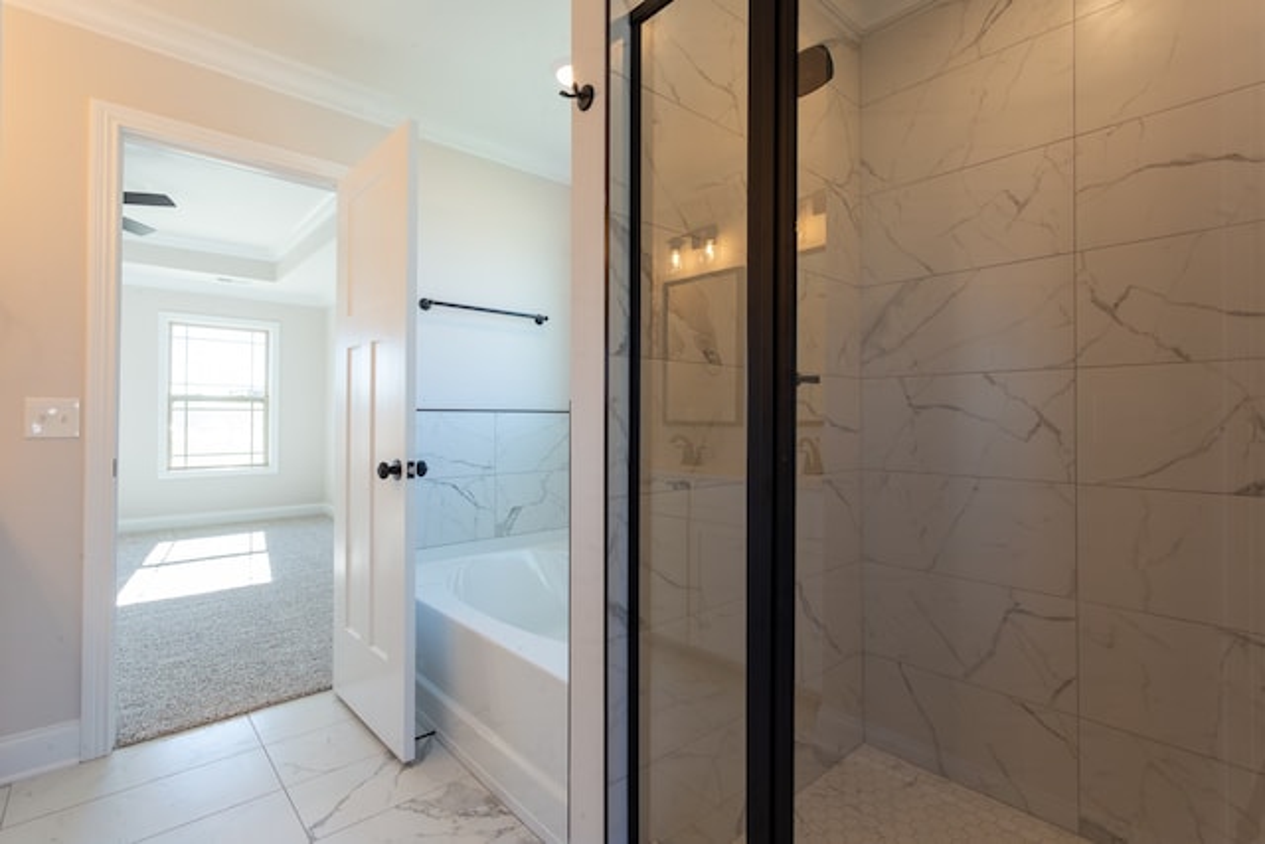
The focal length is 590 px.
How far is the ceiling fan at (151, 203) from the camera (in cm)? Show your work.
Endpoints: (123, 204), (176, 204)
True span ≈ 28.2 cm
Span in the image = 176 - 123 = 53 px
Distance from the camera = focal length · true span / span in the image = 590 · 28.2 / 53 = 313.9 cm
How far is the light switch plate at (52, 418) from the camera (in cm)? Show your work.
Endpoints: (24, 418), (81, 418)
True span ≈ 17.7 cm
Span in the image = 81 - 24 = 57 px
Distance from the camera = focal length · true span / span in the image = 590 · 17.7 / 57 = 183.2 cm
